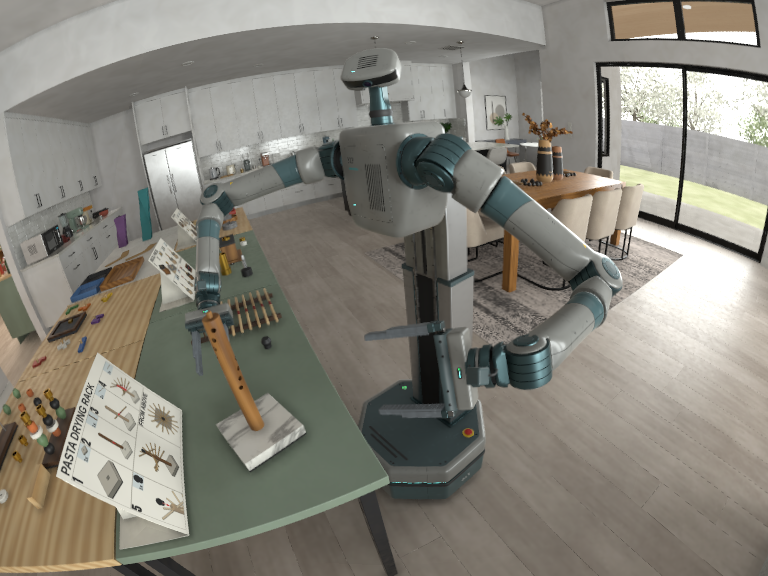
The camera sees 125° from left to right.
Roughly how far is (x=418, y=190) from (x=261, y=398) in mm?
673

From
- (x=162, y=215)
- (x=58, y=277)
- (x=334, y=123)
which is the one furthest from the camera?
(x=334, y=123)

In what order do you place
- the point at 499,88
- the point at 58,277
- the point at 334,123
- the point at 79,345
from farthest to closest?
the point at 499,88
the point at 334,123
the point at 58,277
the point at 79,345

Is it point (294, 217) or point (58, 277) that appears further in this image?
point (294, 217)

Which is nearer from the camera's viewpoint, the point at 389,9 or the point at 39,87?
the point at 39,87

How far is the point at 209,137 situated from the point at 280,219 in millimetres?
2145

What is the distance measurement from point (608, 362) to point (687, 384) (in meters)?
0.581

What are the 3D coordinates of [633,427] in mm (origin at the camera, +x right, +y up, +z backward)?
(1312, -733, -1428)

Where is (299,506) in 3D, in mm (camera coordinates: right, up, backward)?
(-172, -446, -610)

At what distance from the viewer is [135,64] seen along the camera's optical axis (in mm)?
2718

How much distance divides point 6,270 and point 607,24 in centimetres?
919.4

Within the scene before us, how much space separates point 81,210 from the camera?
391.0cm

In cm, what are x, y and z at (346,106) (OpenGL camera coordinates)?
(-76.1, 368.5, -648.4)

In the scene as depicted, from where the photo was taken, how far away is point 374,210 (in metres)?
0.925

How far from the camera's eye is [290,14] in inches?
118.54

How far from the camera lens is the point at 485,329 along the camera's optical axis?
7.917 feet

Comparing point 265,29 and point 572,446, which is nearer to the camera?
point 572,446

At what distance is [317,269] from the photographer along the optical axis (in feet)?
12.193

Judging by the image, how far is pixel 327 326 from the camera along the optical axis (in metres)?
2.685

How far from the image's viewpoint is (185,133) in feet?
17.781

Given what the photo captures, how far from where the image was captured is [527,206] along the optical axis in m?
0.678

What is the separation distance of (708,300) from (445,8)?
4685mm

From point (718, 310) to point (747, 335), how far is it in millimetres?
408
